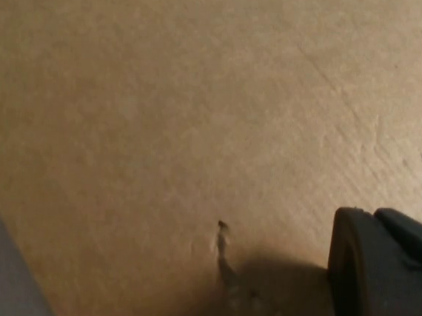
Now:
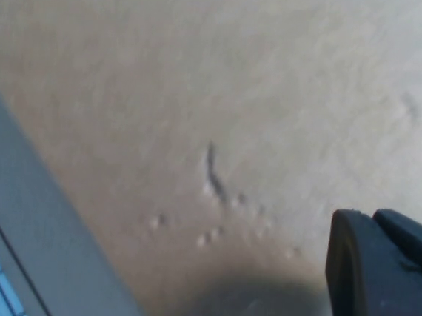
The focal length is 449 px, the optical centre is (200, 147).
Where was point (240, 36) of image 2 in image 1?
[248, 88]
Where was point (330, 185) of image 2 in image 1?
hidden
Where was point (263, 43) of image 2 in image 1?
[273, 96]
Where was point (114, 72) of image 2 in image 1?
[107, 132]
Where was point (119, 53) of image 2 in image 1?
[113, 109]
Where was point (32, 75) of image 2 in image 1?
[8, 138]
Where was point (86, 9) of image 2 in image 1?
[73, 56]
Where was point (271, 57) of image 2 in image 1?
[282, 112]
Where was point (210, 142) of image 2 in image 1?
[221, 218]
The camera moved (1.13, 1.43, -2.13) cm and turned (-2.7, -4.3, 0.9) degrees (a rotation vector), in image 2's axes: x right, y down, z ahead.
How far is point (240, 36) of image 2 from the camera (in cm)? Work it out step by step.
Match in image 1: (248, 88)
Lens distortion: small
With the camera's turn undone = (248, 88) rotated by (2.7, 4.3, -0.9) degrees = (282, 65)
Parallax in x = 282 − 240 = 42 px
Pixels from centre = 282 − 200 = 82 px
Depth = (focal length × move right − pixels from centre × move ahead) / parallax = (449 × 1.13 − 82 × (-2.13)) / 42 = (507.37 − (-174.66)) / 42 = 682.03 / 42 = 16.2 cm
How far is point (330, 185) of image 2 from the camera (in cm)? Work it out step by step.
Match in image 1: hidden, so can't triangulate
Depth ≈ 14.5 cm
